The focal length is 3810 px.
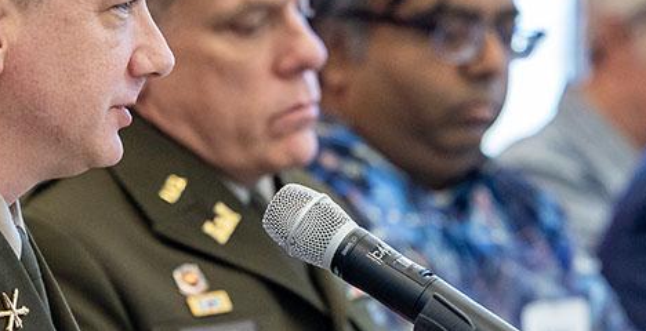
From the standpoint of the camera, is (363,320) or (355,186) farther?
(355,186)

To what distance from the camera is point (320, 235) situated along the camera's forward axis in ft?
10.8

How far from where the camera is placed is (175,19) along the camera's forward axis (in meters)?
4.93

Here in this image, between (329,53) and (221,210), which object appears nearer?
(221,210)

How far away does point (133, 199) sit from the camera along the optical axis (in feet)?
15.5

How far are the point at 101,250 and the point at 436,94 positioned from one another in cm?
177

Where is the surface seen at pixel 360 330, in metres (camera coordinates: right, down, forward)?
(0.05, 0.21, 4.91)

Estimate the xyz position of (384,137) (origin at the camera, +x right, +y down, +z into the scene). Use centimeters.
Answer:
(10, -5, 627)

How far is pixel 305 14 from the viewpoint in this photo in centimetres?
528

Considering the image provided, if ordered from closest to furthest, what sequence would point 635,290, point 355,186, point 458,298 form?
point 458,298 → point 355,186 → point 635,290

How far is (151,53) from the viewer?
11.9ft

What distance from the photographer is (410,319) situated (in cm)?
321

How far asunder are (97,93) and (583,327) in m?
3.07

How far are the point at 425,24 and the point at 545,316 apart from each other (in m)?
0.57

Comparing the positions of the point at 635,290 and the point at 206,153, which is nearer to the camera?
the point at 206,153

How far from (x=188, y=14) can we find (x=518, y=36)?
159 centimetres

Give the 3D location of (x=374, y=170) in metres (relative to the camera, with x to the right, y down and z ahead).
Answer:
(0.08, 0.01, 6.04)

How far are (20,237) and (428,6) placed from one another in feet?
8.47

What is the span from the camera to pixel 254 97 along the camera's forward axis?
488 cm

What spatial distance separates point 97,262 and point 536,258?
6.99 feet

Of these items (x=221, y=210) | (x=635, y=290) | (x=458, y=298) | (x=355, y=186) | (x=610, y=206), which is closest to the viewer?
(x=458, y=298)

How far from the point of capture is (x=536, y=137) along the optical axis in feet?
29.7

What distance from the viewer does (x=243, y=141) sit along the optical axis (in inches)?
193
